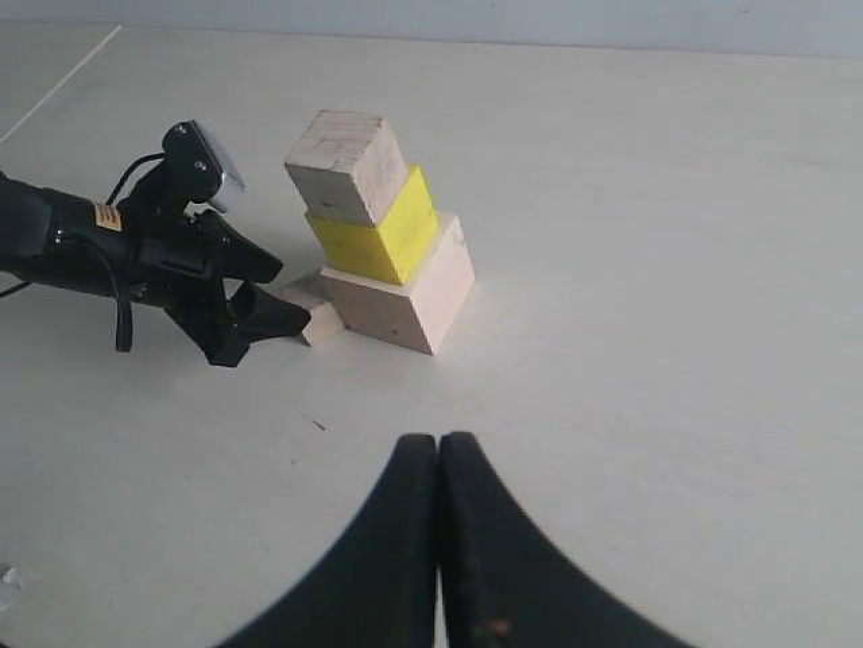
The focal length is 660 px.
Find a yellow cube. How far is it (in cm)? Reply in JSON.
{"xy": [384, 253], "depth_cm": 44.1}
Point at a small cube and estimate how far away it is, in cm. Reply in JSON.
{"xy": [345, 168], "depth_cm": 38.5}
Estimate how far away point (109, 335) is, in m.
0.626
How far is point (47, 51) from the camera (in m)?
1.033
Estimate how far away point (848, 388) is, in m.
0.436
